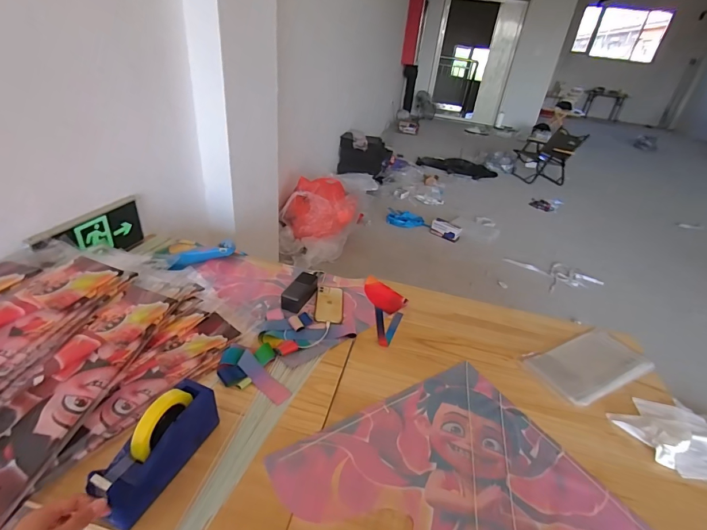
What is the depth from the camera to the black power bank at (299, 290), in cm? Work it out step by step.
Edges: (316, 272), (283, 310)
Real span across the view: about 14.5 cm
Span in the image = sqrt((316 - 283)^2 + (310 - 272)^2) = 50 px
Focal length: about 360 px
Distance = focal length * real span / span in the image = 360 * 14.5 / 50 = 104.4 cm
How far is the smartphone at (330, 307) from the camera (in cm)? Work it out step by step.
Edges: (328, 286), (328, 323)
Real span across the view: about 10.5 cm
Span in the image = 323 - 286 = 37 px
Distance = focal length * real span / span in the image = 360 * 10.5 / 37 = 102.2 cm
